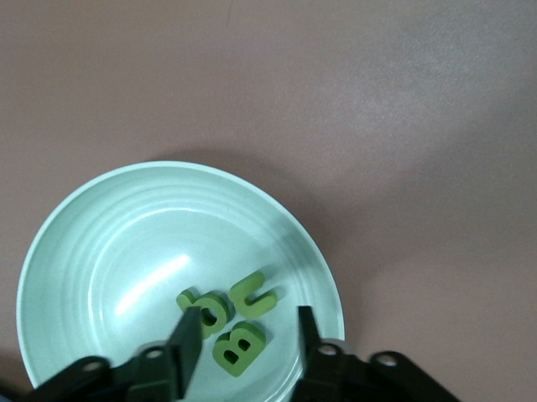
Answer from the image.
vector from the fingertips to the green letter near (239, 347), camera axes (x forward, y left, z up), in centimeters?
3.6, 0.8, -3.0
